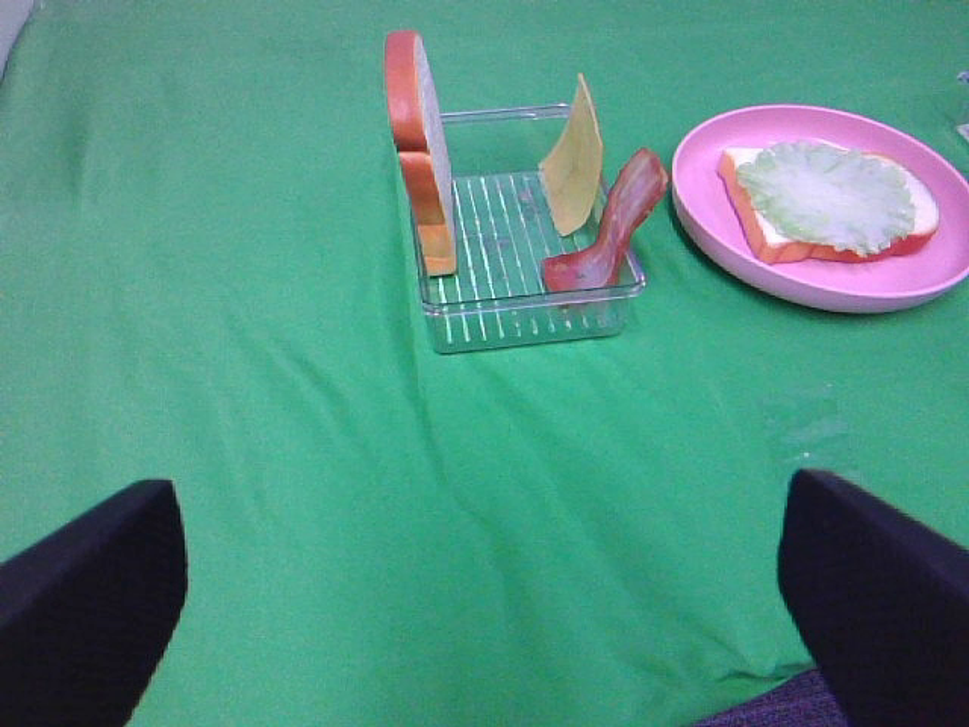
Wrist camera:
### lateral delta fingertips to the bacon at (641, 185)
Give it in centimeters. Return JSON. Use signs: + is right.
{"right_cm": 10.1}

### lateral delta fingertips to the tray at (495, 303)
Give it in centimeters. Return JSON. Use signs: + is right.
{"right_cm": 1.3}

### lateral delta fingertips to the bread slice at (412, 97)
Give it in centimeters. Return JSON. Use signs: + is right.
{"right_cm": -3.3}

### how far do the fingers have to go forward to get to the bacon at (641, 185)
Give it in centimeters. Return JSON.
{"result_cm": 34.7}

